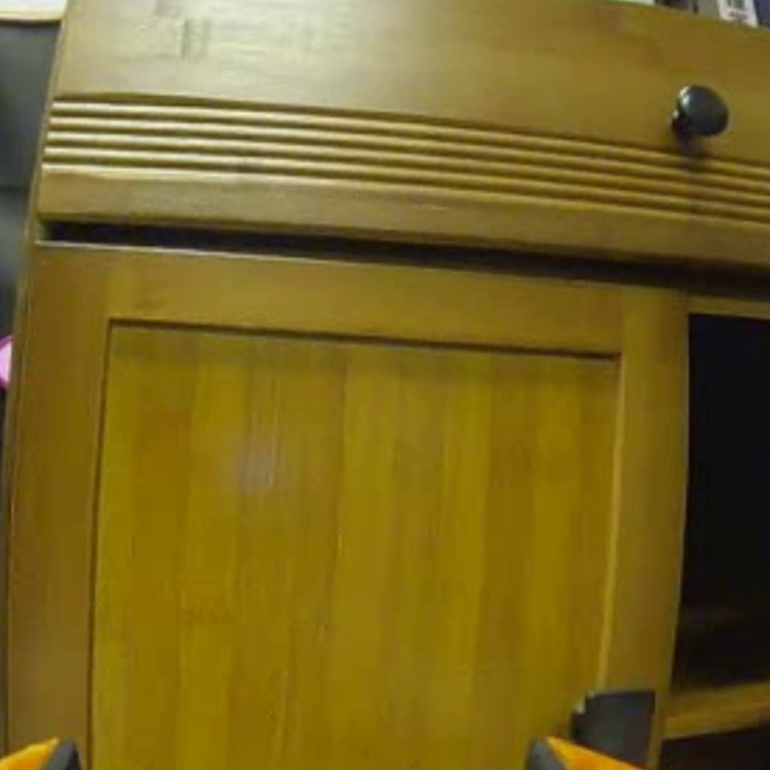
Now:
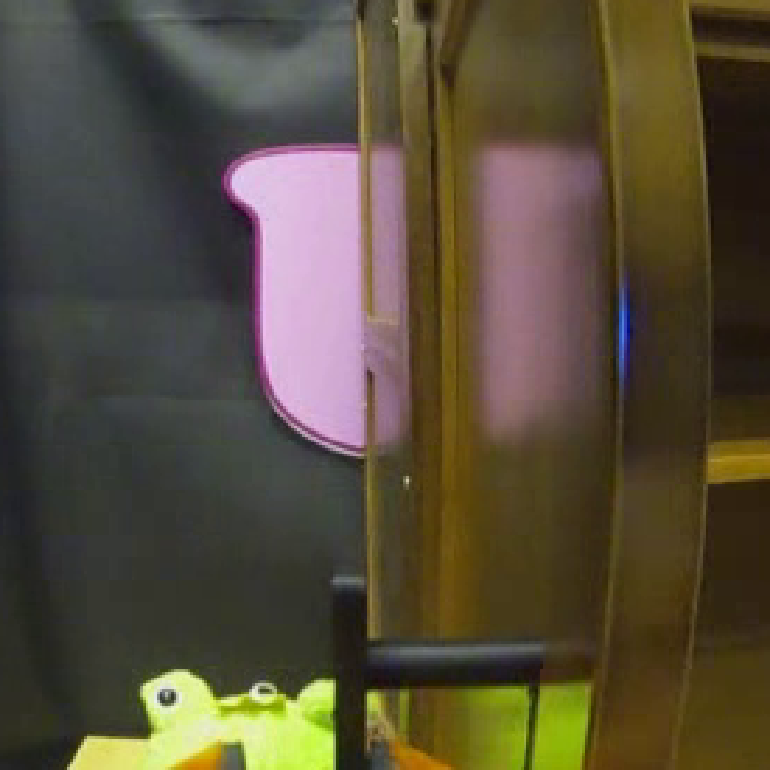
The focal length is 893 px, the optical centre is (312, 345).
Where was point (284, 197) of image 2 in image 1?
hidden
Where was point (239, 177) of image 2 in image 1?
[0, 351]
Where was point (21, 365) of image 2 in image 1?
out of view
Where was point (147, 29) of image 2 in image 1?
out of view
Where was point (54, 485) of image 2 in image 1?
out of view
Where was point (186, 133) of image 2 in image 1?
out of view
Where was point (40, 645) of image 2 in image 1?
out of view
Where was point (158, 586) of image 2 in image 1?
out of view
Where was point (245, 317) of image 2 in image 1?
out of view
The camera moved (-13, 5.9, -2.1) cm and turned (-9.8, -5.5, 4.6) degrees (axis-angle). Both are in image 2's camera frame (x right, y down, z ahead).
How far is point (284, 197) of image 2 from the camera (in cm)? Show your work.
Same point in image 1: hidden, so can't triangulate
Depth ≈ 75.0 cm
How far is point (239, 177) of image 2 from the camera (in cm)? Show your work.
Same point in image 1: (0, 351)
Lens distortion: too large to triangulate
Depth ≈ 74.9 cm
